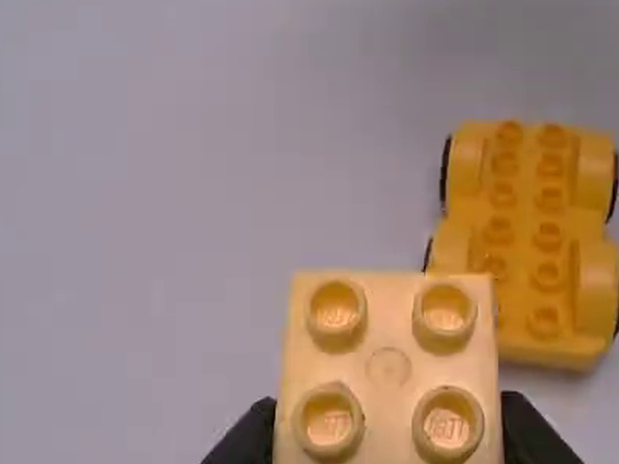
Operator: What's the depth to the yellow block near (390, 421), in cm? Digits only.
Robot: 8.3
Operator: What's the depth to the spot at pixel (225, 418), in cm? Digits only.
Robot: 19.2
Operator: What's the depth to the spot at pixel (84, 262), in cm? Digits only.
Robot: 24.2
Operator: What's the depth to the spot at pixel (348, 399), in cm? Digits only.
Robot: 8.3
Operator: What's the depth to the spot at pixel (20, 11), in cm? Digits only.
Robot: 37.7
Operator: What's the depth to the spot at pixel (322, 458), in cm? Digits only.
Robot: 8.1
